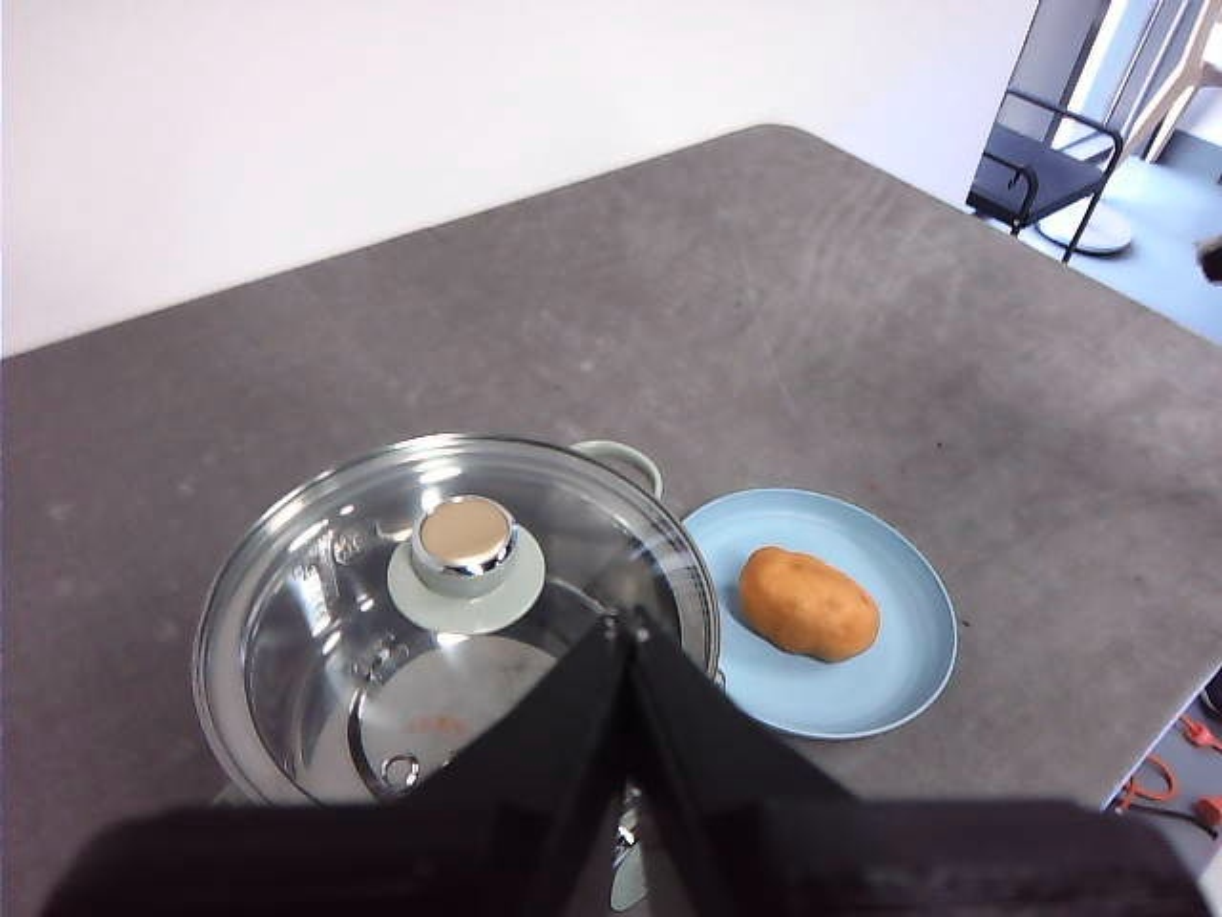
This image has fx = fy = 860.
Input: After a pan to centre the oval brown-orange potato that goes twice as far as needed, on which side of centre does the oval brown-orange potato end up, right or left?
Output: left
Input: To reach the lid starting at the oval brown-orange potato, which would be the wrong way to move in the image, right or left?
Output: right
